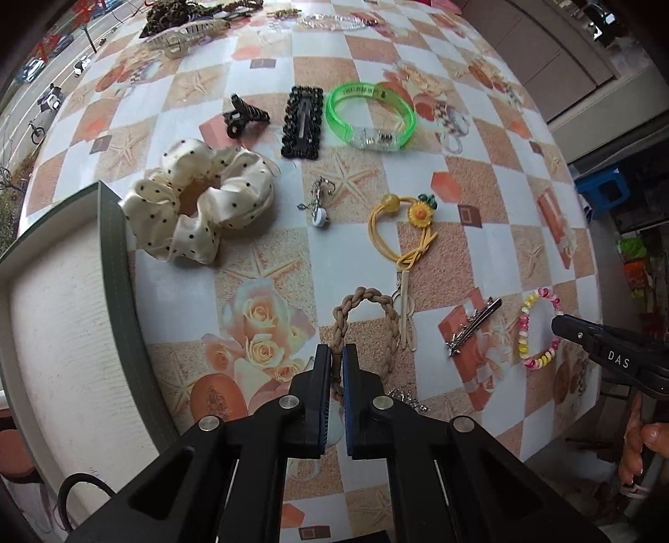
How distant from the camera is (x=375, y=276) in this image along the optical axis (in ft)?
0.573

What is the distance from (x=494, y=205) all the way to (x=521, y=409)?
20.7cm

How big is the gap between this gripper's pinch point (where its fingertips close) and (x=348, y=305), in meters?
0.027

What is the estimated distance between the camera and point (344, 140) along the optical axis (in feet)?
0.592

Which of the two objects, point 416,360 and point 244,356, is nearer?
point 244,356

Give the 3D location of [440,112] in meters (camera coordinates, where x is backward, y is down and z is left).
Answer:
(-0.209, -0.181, -0.108)

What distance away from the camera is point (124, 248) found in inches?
5.30

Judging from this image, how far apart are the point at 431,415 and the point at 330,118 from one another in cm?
24.5

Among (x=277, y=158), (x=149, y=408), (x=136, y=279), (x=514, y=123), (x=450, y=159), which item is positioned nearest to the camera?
(x=149, y=408)

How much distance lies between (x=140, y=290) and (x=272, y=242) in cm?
10.2

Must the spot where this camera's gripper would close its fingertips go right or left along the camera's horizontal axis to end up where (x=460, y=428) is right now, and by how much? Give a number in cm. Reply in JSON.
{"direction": "right", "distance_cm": 3.3}

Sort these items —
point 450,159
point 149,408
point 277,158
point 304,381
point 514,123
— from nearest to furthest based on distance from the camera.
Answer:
point 304,381
point 149,408
point 277,158
point 450,159
point 514,123

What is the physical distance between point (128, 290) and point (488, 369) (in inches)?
11.18

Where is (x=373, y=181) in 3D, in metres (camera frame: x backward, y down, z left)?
(-0.183, -0.079, -0.027)

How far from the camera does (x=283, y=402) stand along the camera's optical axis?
0.235 feet

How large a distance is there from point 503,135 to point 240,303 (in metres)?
0.336

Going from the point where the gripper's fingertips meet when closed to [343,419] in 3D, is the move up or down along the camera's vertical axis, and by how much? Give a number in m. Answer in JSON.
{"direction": "down", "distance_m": 0.057}

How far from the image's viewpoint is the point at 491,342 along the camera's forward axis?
18.9cm

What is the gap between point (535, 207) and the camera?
22.1cm

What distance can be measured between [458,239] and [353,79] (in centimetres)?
18.4

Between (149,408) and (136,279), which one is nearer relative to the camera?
(149,408)

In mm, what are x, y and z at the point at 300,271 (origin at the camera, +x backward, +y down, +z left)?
(-165, -9, 24)

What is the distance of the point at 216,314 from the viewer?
0.497 feet

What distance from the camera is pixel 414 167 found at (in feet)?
0.629

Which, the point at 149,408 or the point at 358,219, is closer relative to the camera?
the point at 149,408

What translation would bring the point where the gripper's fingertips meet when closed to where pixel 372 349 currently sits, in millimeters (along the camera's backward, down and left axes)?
(-38, 8, -24)

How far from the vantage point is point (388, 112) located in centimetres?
19.5
